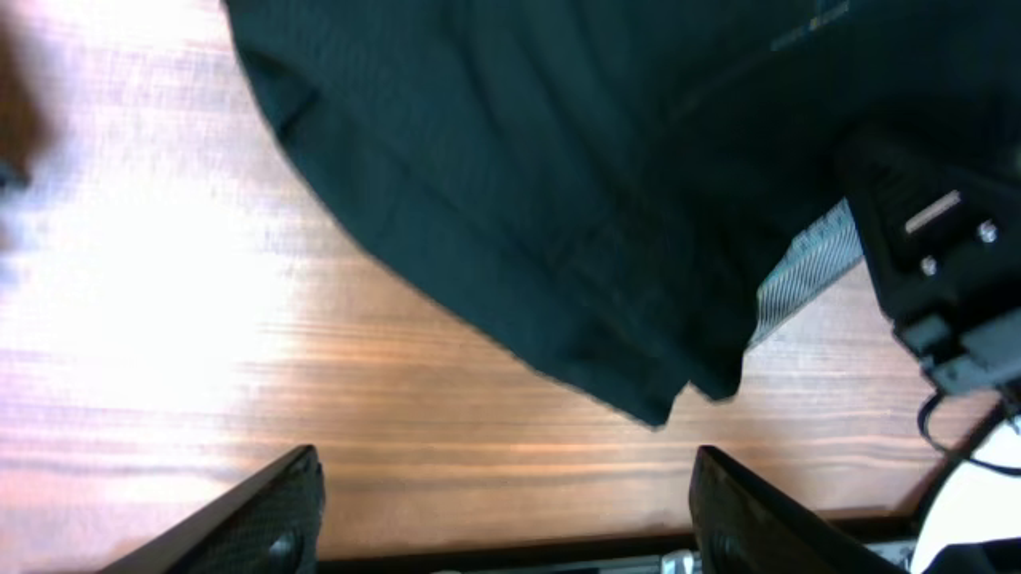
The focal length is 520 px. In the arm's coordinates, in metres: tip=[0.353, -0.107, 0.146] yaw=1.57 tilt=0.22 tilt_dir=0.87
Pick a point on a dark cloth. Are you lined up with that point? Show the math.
Dark cloth: at (559, 150)
Spot straight below the gripper: (451, 169)
Error right in the image ≈ 0.047 m
Error up in the image ≈ 0.005 m
Image right, in the arm's axes = (cos(yaw), sin(yaw)) = (cos(1.57), sin(1.57)) = (0.001, 1.000)
Image up, in the arm's axes = (-sin(yaw), cos(yaw)) = (-1.000, 0.001)
Move = error right × image right + error up × image up = 0.047 × (0.001, 1.000) + 0.005 × (-1.000, 0.001) = (-0.005, 0.047) m
Target = tip + move = (0.353, -0.107) + (-0.005, 0.047) = (0.348, -0.060) m
Length of the move = √((-0.005)² + 0.047²) = 0.047 m
Lined up (within 0.02 m)? 0.047 ≥ 0.02, so no
